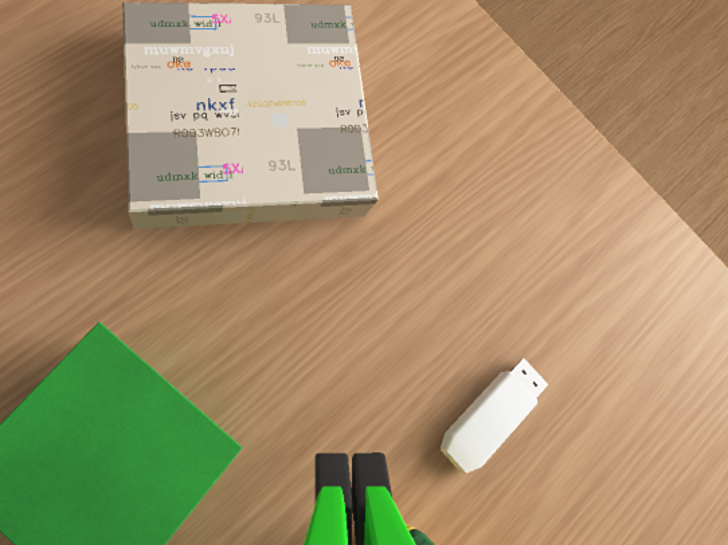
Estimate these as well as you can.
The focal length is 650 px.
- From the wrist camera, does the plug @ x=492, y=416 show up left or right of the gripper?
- The lateral correction needed for the plug @ x=492, y=416 is to the right.
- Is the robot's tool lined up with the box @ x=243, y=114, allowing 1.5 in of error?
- No
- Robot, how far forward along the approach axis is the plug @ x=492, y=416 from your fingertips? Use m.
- The axial distance from the jaws to the plug @ x=492, y=416 is 0.09 m.
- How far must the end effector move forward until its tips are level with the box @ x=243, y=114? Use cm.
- Along where the gripper points, the separation between its tips and the box @ x=243, y=114 is 13 cm.
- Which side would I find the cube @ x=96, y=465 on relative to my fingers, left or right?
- The lateral correction needed for the cube @ x=96, y=465 is to the left.
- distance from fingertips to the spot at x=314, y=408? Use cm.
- The spot at x=314, y=408 lies roughly 10 cm from the fingertips.
